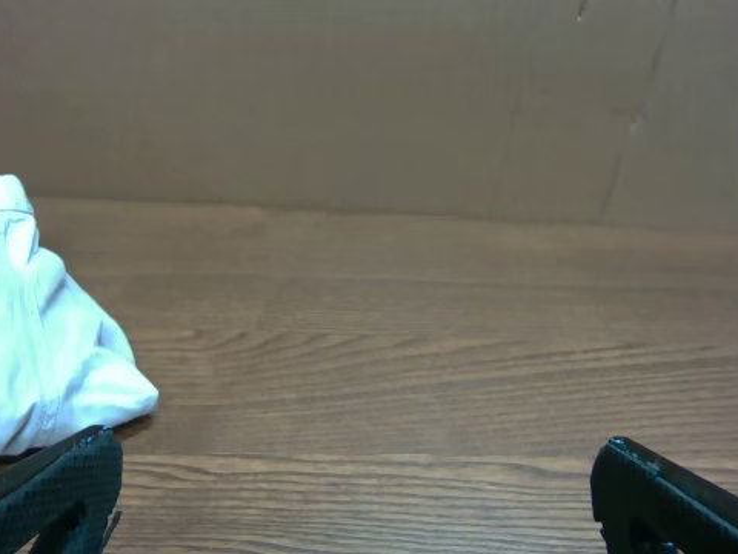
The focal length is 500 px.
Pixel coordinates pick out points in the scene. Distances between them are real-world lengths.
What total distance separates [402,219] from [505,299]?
0.19 meters

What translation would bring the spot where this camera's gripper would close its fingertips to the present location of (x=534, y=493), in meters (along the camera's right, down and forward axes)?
(0.098, 0.091, 0.192)

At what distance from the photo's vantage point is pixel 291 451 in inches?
11.73

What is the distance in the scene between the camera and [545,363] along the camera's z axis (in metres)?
0.39

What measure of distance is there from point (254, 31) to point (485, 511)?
0.49 metres

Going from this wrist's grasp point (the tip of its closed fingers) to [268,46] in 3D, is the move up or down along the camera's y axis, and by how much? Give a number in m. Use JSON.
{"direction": "up", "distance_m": 0.276}

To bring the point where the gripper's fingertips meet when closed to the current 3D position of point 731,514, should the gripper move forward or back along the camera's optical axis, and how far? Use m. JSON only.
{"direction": "back", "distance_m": 0.031}

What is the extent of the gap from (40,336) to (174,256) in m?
0.22

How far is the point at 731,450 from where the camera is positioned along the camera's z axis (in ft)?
1.08

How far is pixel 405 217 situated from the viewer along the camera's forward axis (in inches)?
24.29

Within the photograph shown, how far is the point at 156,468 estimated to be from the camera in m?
0.28

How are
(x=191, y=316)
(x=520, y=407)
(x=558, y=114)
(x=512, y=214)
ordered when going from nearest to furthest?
1. (x=520, y=407)
2. (x=191, y=316)
3. (x=558, y=114)
4. (x=512, y=214)

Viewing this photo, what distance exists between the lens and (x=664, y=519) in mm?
75

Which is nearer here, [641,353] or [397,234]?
[641,353]

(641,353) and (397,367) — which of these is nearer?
(397,367)

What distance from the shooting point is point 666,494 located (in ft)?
0.24

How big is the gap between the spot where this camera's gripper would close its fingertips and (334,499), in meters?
0.20

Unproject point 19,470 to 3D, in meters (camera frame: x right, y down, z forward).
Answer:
(-0.051, 0.028, 0.072)

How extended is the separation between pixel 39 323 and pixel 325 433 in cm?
18.3

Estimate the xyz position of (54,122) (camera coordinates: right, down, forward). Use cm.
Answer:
(-35.4, -17.4, 55.3)

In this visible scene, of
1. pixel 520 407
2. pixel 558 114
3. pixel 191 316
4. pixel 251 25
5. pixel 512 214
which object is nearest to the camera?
pixel 520 407

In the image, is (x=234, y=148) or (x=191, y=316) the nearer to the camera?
(x=191, y=316)

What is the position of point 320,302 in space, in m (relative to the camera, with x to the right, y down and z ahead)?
(-0.043, 0.022, 0.441)

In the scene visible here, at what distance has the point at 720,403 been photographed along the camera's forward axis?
1.207 ft

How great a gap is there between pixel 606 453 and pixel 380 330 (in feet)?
1.06

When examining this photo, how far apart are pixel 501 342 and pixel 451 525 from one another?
7.07 inches

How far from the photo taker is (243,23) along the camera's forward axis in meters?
0.51
